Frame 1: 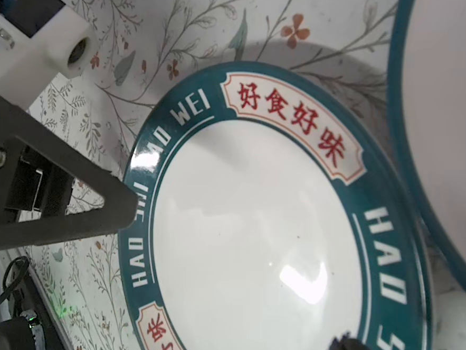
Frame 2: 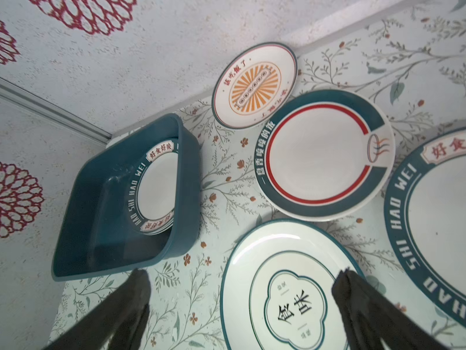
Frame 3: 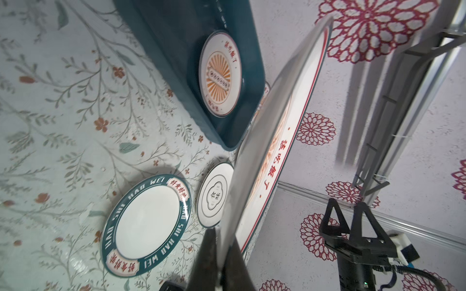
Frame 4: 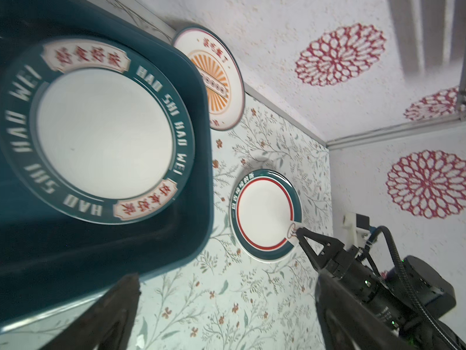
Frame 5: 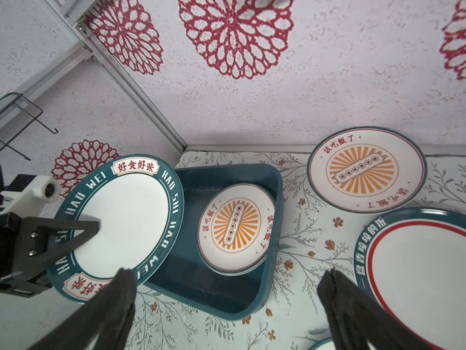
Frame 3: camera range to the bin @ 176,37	0.296 metres
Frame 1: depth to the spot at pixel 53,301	0.353 metres
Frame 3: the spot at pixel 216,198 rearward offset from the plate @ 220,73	0.102 metres
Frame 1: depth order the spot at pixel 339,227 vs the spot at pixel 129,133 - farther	the spot at pixel 129,133
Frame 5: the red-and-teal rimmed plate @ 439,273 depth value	0.248 metres
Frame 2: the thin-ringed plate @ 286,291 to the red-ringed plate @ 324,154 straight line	0.173 metres
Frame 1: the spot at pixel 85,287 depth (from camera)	0.307 metres
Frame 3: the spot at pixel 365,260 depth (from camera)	0.295 metres
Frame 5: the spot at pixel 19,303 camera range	0.441 metres
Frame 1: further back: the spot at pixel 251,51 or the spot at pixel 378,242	the spot at pixel 251,51
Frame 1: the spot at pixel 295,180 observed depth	0.171 metres
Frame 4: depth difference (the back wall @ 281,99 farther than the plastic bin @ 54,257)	0.385 metres
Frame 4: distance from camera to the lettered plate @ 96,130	0.200 metres
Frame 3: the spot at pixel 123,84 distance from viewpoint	0.244 metres
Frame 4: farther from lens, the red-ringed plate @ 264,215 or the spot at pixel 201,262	the red-ringed plate @ 264,215
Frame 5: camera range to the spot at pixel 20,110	0.391 metres
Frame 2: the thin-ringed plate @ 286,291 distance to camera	0.242 metres
